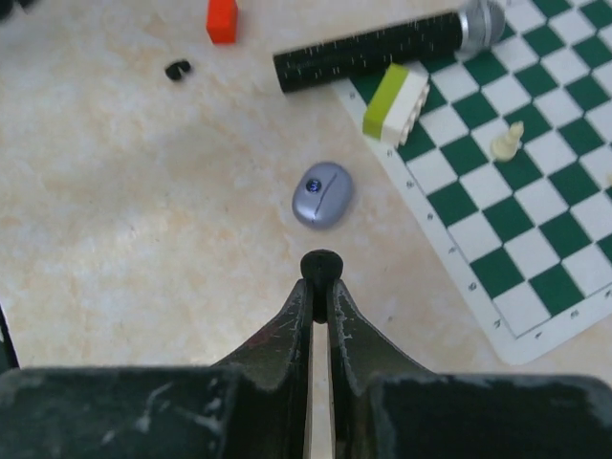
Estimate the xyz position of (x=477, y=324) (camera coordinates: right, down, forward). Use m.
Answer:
(0.149, 0.082, 0.347)

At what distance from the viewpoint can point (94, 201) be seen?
41.6cm

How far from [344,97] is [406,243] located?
0.165 m

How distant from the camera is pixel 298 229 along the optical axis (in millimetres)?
387

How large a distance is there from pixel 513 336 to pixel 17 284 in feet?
1.476

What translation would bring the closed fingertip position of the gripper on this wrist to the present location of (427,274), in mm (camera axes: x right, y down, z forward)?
(103, 19, 215)

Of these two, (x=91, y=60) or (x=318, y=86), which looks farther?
(x=91, y=60)

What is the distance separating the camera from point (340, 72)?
40.5 cm

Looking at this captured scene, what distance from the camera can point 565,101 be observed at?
0.399 metres

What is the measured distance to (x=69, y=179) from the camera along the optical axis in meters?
0.426

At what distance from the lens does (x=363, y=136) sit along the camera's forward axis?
1.342ft

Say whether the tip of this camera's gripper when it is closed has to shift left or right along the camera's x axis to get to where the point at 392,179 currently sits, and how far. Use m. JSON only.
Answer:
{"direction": "right", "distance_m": 0.077}

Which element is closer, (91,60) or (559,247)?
(559,247)

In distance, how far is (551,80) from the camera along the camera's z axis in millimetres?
407

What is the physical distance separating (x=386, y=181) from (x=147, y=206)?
23.1 centimetres

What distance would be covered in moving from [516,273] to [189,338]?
0.295 metres

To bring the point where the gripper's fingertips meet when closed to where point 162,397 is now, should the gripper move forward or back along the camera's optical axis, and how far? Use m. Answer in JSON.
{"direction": "back", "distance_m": 0.116}

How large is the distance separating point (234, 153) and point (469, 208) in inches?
9.20

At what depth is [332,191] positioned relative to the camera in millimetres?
366

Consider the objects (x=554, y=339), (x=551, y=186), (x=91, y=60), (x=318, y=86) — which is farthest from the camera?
(x=91, y=60)

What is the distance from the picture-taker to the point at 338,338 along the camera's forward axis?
0.299 feet

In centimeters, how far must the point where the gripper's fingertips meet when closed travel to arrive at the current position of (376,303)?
22.4

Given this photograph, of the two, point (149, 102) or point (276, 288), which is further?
point (149, 102)

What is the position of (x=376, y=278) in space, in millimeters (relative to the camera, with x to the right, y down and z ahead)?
(63, 44, 367)

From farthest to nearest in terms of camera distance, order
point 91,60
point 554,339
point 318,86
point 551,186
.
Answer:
point 91,60, point 318,86, point 551,186, point 554,339

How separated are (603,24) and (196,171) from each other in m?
0.458

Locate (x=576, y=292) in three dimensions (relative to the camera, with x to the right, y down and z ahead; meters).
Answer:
(0.238, 0.055, 0.346)
